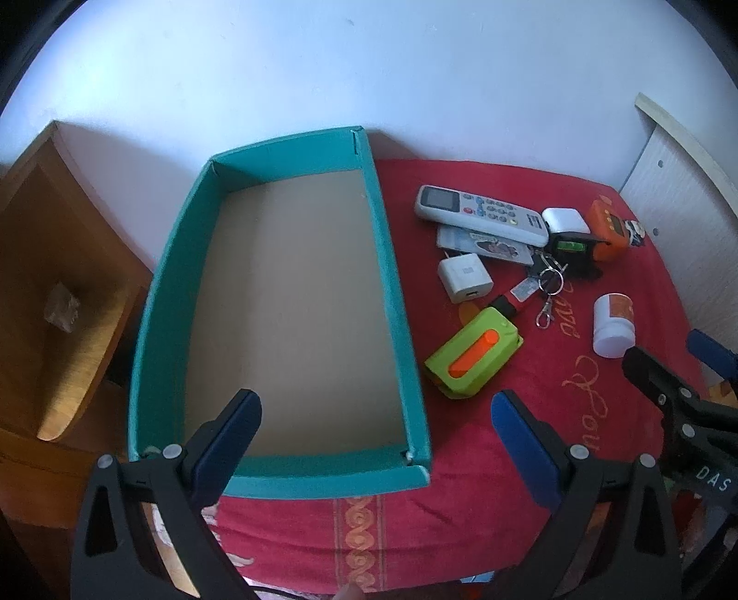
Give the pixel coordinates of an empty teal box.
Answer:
[392,286]

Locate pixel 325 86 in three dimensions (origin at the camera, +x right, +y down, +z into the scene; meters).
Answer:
(-0.042, -0.232, 0.226)

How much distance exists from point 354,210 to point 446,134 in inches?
5.81

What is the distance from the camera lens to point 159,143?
249 mm

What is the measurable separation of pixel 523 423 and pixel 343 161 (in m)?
0.308

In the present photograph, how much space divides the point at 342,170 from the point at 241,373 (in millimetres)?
245

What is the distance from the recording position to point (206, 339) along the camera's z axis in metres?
0.208

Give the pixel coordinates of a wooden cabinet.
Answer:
(56, 277)

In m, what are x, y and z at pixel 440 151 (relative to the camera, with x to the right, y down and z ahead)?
(0.090, -0.190, 0.295)

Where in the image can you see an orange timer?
[609,226]

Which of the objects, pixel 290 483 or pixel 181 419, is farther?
pixel 181 419

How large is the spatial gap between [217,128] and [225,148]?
1.21 inches

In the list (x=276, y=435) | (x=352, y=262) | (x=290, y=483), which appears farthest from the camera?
(x=352, y=262)

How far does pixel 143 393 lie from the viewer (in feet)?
0.462

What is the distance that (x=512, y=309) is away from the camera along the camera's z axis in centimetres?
19.4

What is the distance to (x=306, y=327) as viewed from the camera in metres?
0.209

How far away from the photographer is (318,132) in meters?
0.268

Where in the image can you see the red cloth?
(554, 416)

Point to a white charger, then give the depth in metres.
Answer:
(464,277), 0.200 metres

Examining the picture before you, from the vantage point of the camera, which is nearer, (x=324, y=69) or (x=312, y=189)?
(x=324, y=69)

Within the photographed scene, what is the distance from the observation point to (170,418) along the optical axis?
0.162 meters

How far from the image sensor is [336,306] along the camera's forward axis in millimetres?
217

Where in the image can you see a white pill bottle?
(614, 323)
